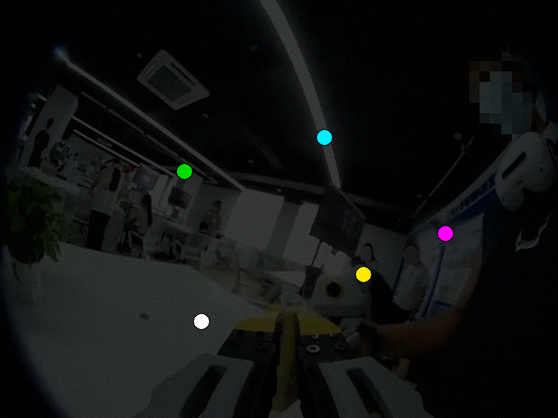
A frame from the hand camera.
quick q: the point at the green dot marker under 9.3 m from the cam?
Yes
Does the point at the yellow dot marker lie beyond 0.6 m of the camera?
No
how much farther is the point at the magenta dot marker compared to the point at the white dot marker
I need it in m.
The point at the magenta dot marker sits deeper in the scene than the point at the white dot marker, by 1.37 m.
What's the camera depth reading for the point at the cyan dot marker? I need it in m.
The image puts the point at the cyan dot marker at a depth of 1.99 m.
